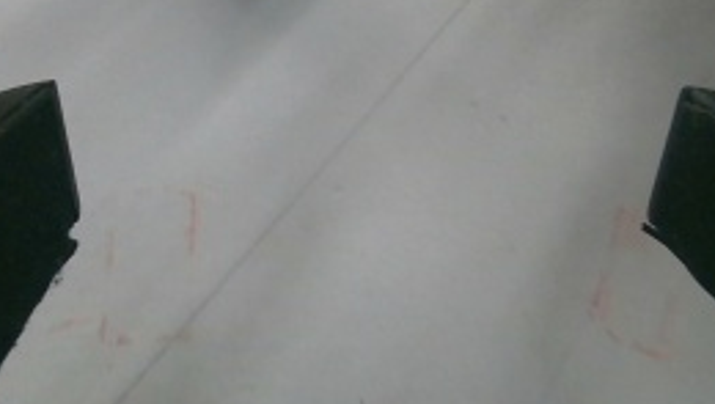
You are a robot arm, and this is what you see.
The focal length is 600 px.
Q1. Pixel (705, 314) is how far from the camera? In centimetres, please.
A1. 19.8 cm

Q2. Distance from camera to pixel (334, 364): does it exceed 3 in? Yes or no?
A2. Yes

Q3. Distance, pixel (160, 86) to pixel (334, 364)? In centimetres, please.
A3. 9.9 cm

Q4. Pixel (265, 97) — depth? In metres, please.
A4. 0.191 m

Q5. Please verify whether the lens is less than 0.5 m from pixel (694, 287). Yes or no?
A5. Yes

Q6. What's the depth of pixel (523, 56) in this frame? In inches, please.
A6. 8.6 in

